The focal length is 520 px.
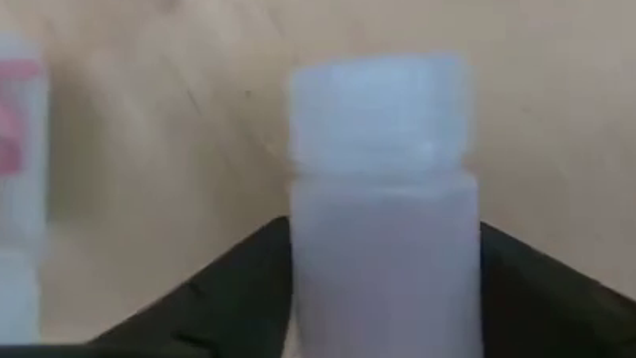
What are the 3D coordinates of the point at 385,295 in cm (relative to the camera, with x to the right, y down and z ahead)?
(1.1, 1.9, 8.7)

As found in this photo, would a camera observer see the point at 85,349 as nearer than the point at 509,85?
Yes

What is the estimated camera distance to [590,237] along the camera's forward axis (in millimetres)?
110

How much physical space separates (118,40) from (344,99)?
0.162 feet

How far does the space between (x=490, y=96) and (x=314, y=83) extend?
0.130ft

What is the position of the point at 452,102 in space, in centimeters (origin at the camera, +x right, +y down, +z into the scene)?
(2.4, -1.4, 9.0)

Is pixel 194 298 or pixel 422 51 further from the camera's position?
pixel 422 51

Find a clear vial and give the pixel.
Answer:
[385,236]

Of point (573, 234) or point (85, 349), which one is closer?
point (85, 349)

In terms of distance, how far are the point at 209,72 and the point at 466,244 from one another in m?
0.060

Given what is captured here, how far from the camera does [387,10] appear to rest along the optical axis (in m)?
0.102

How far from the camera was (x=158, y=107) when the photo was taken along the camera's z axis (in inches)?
4.12

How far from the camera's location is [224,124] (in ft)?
0.346

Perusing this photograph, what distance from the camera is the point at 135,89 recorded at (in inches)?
4.10

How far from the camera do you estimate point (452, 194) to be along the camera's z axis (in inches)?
3.41

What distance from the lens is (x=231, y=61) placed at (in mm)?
104

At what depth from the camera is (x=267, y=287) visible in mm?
80
